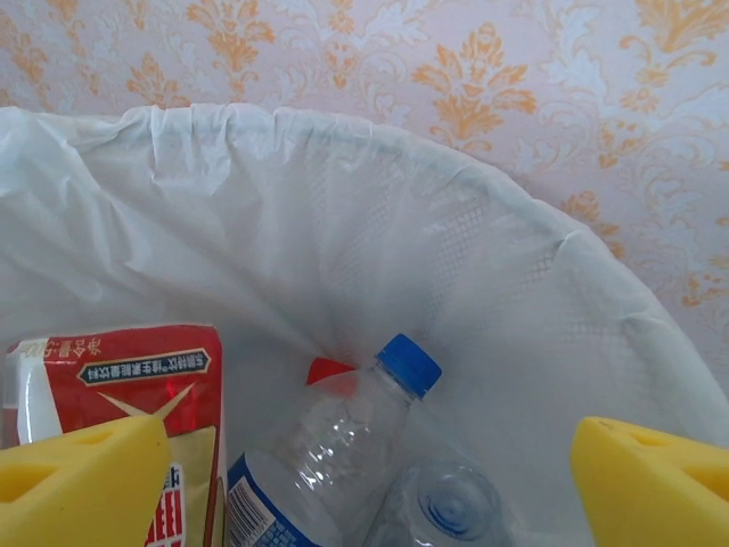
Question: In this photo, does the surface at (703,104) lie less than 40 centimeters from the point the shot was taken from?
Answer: Yes

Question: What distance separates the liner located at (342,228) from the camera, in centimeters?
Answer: 20.8 centimeters

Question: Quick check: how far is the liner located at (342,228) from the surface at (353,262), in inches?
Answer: 0.8 inches

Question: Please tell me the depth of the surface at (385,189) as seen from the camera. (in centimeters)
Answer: 19.0 centimeters

